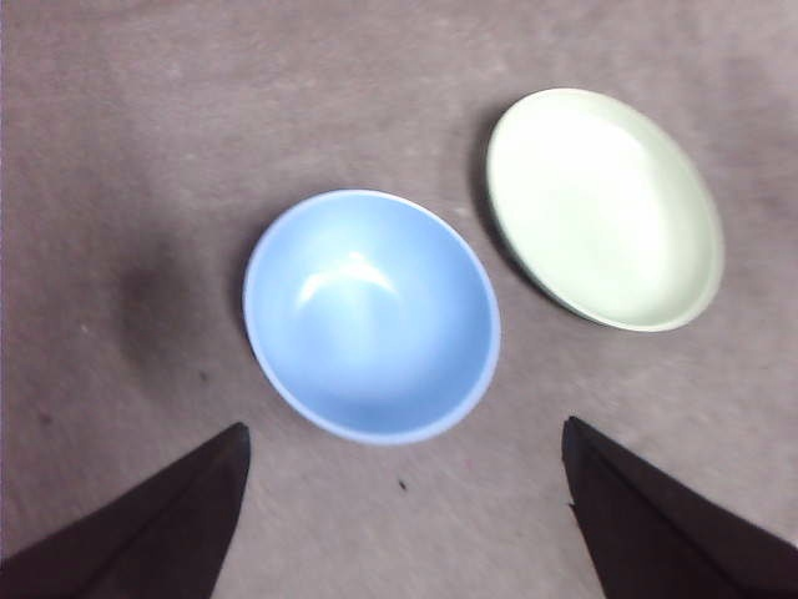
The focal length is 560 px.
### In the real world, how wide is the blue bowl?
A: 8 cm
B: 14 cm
B

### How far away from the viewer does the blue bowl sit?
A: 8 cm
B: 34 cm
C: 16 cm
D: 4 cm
B

